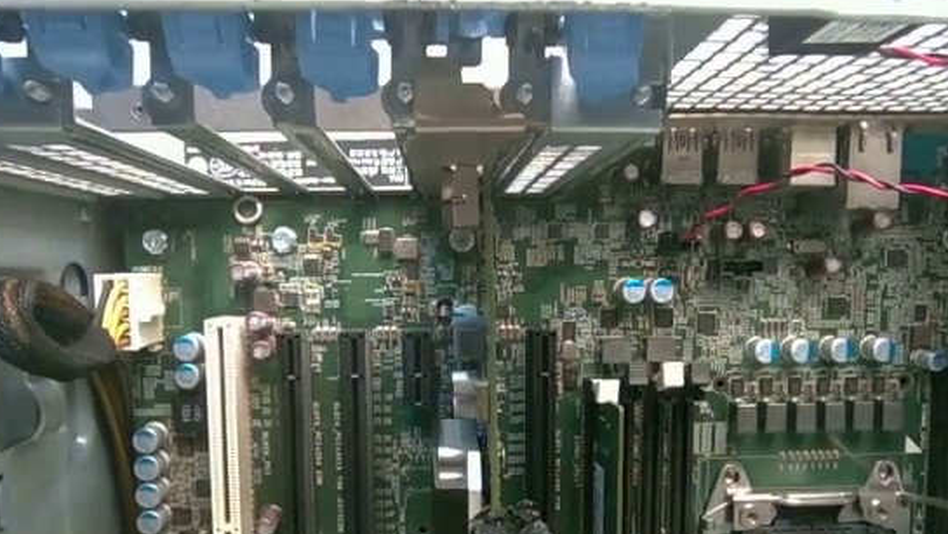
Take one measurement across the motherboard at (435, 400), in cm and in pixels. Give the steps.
Actual size ~ 27.1 cm
Edge pixels: (136, 393), (929, 414)
Size in pixels = sqrt((929 - 136)**2 + (414 - 393)**2) = 793 px
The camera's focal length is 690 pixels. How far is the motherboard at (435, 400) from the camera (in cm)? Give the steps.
Depth = focal length * actual size / size in pixels = 690 * 27.1 / 793 = 23.6 cm
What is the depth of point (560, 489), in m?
0.233
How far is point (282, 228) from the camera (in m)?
0.222
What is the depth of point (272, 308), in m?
0.224
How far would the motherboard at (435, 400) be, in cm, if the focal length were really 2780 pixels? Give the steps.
Depth = focal length * actual size / size in pixels = 2780 * 27.1 / 793 = 95.0 cm
